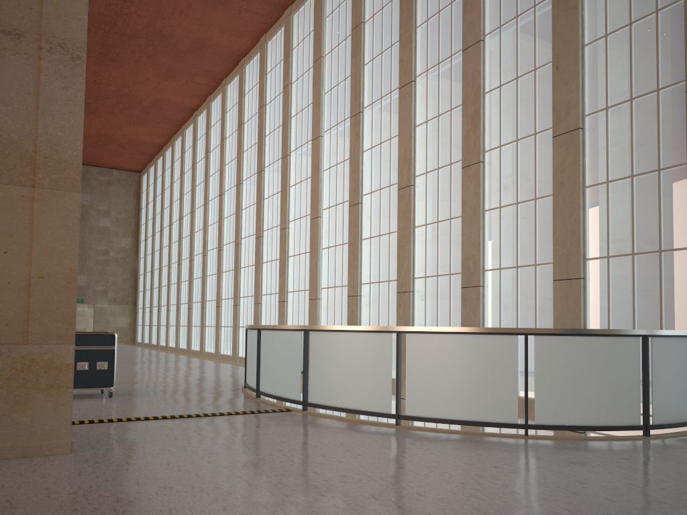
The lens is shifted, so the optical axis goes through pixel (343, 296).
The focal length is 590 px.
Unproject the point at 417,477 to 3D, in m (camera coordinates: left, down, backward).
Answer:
(-0.86, 2.11, -6.92)

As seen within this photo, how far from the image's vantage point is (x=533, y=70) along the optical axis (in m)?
15.2

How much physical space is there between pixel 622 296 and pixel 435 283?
646cm

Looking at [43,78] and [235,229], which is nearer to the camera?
[43,78]

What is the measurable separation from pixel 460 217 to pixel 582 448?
990 cm

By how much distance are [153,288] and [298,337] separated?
44.6 meters

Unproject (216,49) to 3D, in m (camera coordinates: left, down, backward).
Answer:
(7.17, -13.94, -33.48)

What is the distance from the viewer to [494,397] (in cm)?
979

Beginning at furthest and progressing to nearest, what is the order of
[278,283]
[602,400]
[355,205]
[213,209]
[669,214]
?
[213,209]
[278,283]
[355,205]
[669,214]
[602,400]

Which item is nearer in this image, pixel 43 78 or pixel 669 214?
pixel 43 78

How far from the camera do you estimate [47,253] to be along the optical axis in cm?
788

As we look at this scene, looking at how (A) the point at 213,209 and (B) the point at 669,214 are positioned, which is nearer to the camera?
(B) the point at 669,214

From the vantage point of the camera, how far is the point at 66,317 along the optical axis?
7.97 metres

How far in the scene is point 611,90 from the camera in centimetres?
1325

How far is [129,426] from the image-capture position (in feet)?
33.0

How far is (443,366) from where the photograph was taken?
10.1 metres

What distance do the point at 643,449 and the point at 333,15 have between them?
22.2 meters

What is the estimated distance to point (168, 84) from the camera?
38439 millimetres

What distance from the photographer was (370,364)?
10.9 meters

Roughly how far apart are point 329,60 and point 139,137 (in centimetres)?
2919

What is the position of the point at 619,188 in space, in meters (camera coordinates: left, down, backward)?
(-6.04, -2.35, -12.98)

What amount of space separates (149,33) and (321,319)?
1901 cm

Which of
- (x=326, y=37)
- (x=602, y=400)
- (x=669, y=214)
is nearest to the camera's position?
(x=602, y=400)
